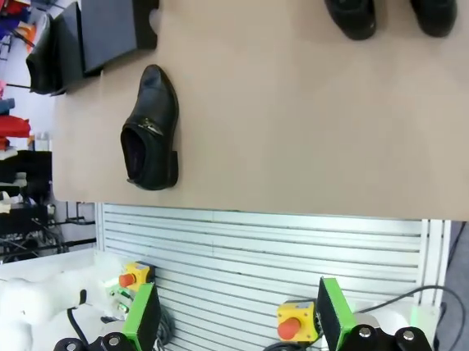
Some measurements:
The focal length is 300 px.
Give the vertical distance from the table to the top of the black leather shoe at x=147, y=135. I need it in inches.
3.6
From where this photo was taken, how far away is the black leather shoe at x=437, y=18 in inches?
10.9
